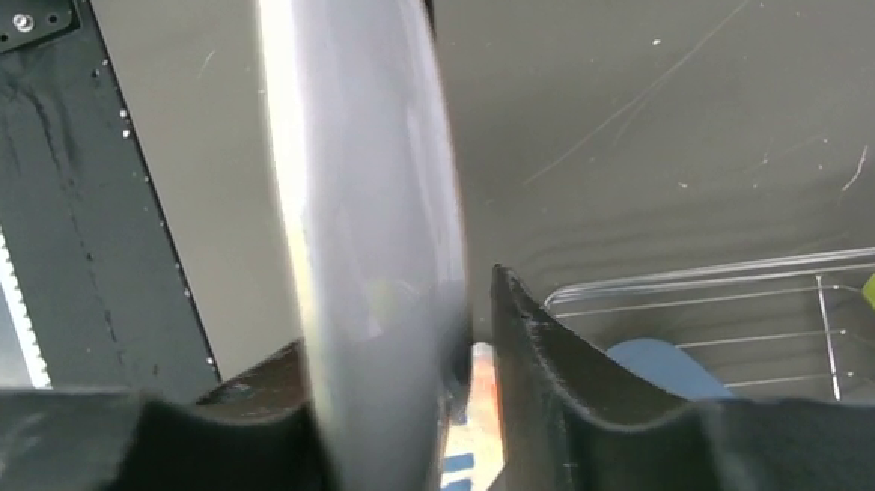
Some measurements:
Question: Along the gripper's pointing direction, how far is the fingertip plane from the dish rack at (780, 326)?
Answer: Approx. 5.0 in.

Question: how much do we shift the wrist sideways to center the fingers on the dish rack
Answer: 9.4 in to the right, more or less.

